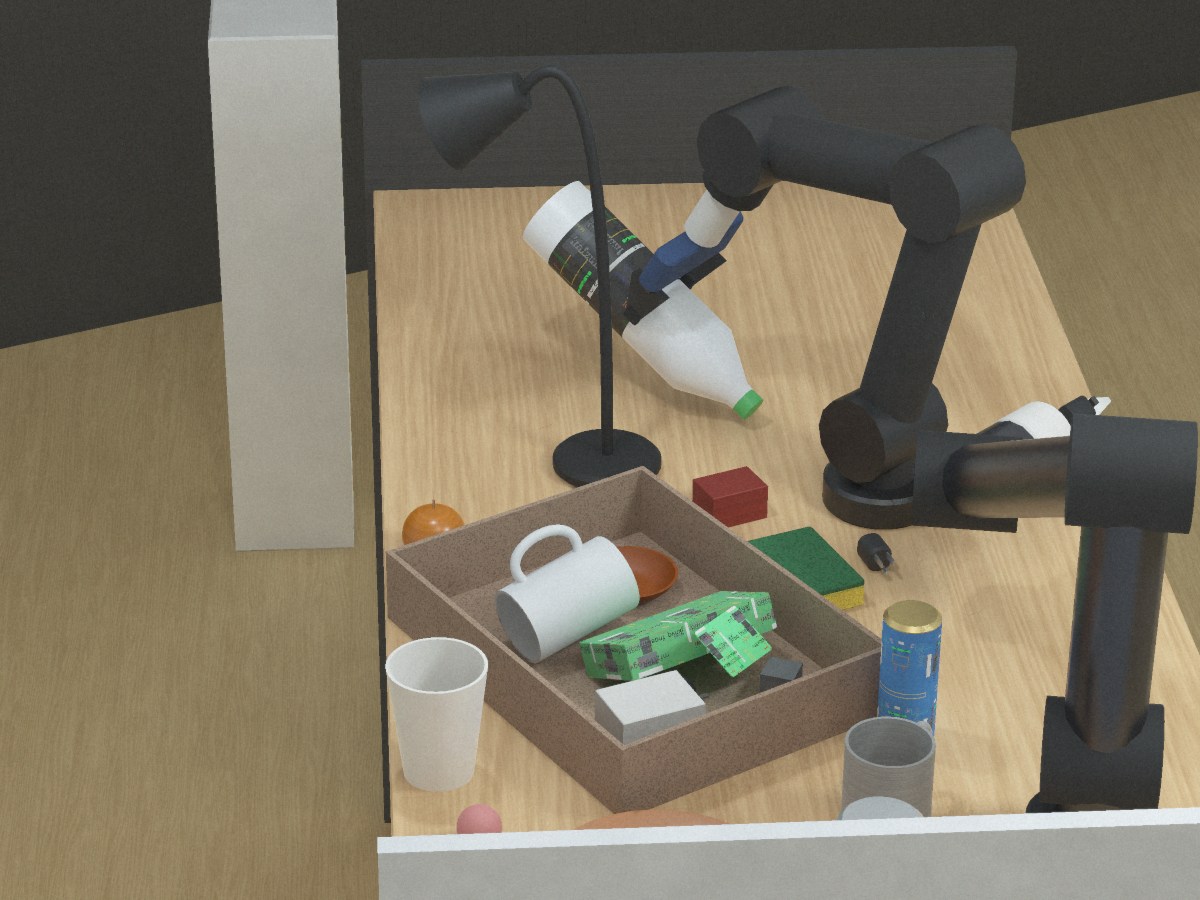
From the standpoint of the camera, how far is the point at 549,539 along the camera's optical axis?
329.1cm

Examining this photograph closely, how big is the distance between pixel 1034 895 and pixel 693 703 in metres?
0.534

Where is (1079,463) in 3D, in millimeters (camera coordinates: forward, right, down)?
(2652, 382, 11)

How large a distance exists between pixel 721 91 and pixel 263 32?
0.963m

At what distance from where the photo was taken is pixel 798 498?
11.236ft

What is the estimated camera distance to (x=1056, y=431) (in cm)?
318.5

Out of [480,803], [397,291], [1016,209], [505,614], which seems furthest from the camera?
[1016,209]

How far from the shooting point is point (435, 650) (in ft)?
9.781

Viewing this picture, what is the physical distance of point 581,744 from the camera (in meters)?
2.956

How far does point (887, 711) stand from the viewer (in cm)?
301.4

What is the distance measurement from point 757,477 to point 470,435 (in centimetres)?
33.7

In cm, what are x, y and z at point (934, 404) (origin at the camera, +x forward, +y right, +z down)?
(336.1, 33.8, -4.6)

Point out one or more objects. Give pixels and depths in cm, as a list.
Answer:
- mug (564, 594): 311.3 cm
- card (733, 641): 307.0 cm

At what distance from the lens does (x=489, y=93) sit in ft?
10.721

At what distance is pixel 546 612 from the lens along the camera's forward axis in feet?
10.180

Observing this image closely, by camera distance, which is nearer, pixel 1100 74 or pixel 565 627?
pixel 565 627

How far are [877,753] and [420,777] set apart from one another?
40.7 cm

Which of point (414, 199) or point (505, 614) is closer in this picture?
point (505, 614)
